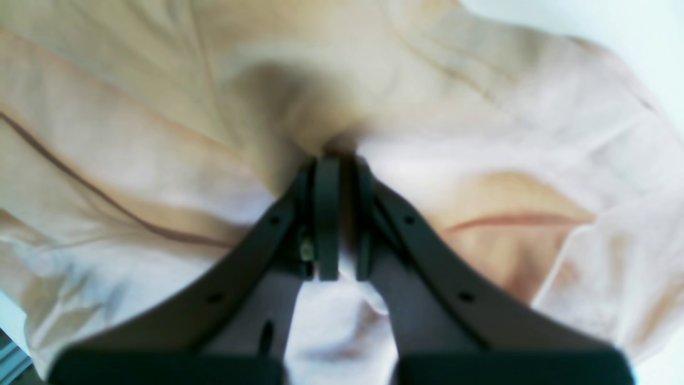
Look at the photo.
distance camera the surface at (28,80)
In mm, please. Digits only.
118
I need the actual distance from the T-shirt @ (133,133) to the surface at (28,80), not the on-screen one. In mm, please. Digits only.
46
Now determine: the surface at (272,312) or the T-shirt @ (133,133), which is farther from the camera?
T-shirt @ (133,133)
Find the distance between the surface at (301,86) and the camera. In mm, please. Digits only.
115
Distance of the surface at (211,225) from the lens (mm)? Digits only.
126
